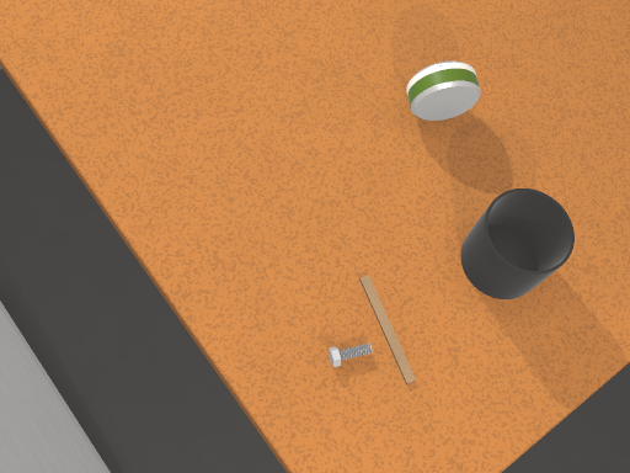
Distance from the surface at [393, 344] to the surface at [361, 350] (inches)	1.6
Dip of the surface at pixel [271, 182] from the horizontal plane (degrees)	0
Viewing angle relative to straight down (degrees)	23
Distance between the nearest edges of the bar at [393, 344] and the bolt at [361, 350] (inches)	0.9
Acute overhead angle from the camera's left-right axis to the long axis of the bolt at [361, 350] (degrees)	15
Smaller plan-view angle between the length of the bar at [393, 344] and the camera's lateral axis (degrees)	68
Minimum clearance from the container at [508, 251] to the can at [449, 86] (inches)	5.5
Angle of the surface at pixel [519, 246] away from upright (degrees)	90
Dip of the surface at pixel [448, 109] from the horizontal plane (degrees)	90
